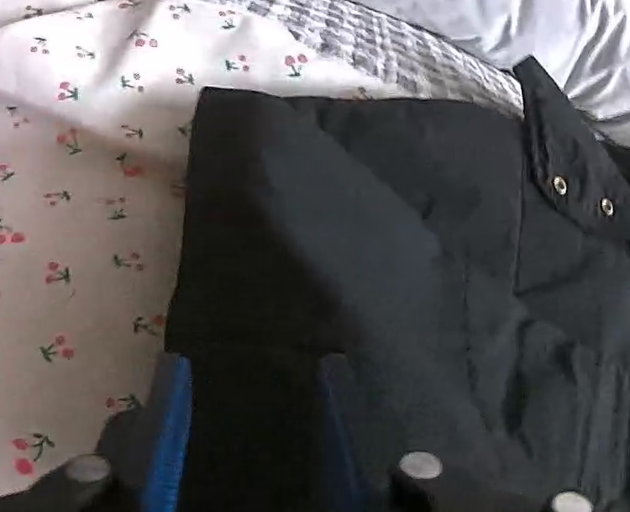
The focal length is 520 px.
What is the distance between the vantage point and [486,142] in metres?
0.29

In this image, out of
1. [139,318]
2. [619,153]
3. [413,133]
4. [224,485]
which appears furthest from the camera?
[619,153]

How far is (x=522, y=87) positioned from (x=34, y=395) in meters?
0.35

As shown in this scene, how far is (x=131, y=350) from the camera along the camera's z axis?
0.610ft

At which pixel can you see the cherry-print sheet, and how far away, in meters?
(38, 251), 0.194 meters

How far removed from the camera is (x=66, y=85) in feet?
0.73

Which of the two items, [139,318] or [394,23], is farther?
[394,23]

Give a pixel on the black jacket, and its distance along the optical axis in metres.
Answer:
(567, 302), 0.264 metres

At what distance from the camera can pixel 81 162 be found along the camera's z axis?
22.5 cm

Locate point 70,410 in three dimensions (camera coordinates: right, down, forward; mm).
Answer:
(-86, 56, 164)

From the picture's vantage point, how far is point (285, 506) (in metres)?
0.13

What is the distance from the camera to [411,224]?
236 millimetres

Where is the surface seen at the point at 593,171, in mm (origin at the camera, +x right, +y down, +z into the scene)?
(190, -56, 310)

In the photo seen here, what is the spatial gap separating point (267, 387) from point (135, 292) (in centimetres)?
8.2

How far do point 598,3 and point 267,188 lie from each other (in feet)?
1.61

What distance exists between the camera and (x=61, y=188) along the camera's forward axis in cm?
21.3

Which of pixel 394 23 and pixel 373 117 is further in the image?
pixel 394 23

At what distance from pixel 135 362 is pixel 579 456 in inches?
8.23

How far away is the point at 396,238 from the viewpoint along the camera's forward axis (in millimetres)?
221
